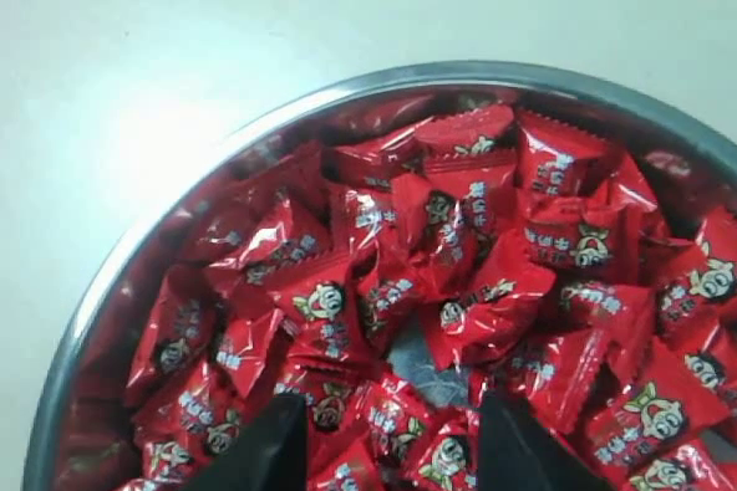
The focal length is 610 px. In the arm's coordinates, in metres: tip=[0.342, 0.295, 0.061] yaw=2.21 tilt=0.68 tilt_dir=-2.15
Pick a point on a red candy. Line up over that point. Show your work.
Red candy: pixel (681, 490)
Going straight down, the gripper lands at: (441, 440)
Error right in the image ≈ 0.061 m
Error up in the image ≈ -0.012 m
Image right, in the arm's axes = (cos(yaw), sin(yaw)) = (cos(2.21), sin(2.21)) = (-0.597, 0.803)
Image up, in the arm's axes = (-sin(yaw), cos(yaw)) = (-0.803, -0.597)
Move = error right × image right + error up × image up = 0.061 × (-0.597, 0.803) + (-0.012) × (-0.803, -0.597) = (-0.027, 0.056) m
New position = tip + move = (0.342, 0.295) + (-0.027, 0.056) = (0.315, 0.351) m
Length of the move = √((-0.027)² + 0.056²) = 0.062 m
Lined up before the move (within 0.02 m)? 0.062 ≥ 0.02, so no
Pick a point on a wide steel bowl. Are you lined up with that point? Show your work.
Wide steel bowl: pixel (81, 456)
Going straight down, the gripper lands at: (441, 440)
Error right in the image ≈ -0.109 m
Error up in the image ≈ -0.006 m
Image right, in the arm's axes = (cos(yaw), sin(yaw)) = (cos(2.21), sin(2.21)) = (-0.597, 0.803)
Image up, in the arm's axes = (-sin(yaw), cos(yaw)) = (-0.803, -0.597)
Move = error right × image right + error up × image up = -0.109 × (-0.597, 0.803) + (-0.006) × (-0.803, -0.597) = (0.070, -0.084) m
New position = tip + move = (0.342, 0.295) + (0.070, -0.084) = (0.412, 0.211) m
Length of the move = √(0.070² + (-0.084)²) = 0.109 m
Lined up (within 0.02 m)? 0.109 ≥ 0.02, so no
